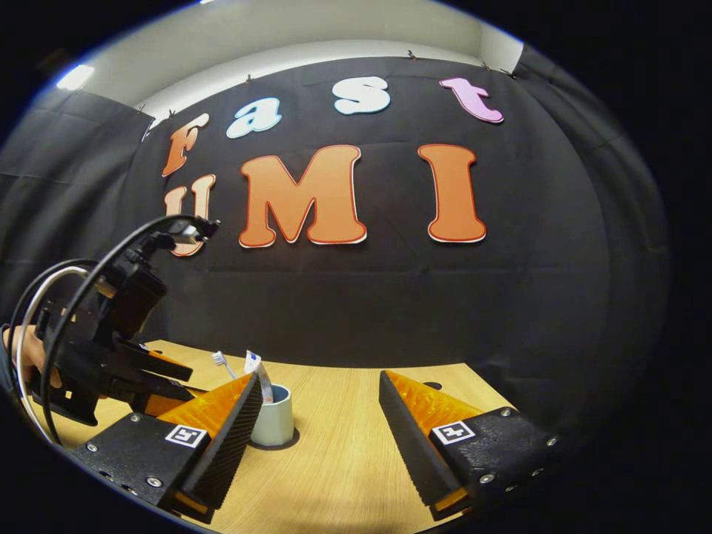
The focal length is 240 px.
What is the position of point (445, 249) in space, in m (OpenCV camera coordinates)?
(0.215, -0.047, 0.542)

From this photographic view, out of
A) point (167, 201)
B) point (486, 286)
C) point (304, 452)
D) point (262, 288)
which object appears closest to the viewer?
point (304, 452)

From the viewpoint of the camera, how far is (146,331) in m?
0.666

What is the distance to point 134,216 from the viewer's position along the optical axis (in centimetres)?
66.8

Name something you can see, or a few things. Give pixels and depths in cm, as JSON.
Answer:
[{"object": "cup", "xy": [274, 420], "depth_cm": 23.6}]

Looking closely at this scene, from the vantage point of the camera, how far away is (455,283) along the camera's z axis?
54.5 centimetres

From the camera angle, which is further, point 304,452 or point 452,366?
point 452,366

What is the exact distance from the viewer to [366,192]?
0.558 metres

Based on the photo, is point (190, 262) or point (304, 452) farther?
point (190, 262)

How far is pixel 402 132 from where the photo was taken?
550 millimetres

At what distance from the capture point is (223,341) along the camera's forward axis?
2.113 feet

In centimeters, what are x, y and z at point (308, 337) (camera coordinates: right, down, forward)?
(-12.2, 21.3, 60.5)

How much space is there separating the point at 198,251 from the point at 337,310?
496mm

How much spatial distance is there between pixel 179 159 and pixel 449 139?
967 millimetres

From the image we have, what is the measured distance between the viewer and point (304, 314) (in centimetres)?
60.2

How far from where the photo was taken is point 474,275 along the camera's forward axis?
0.537m

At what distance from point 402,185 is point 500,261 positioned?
1.065 ft

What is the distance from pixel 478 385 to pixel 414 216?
465mm
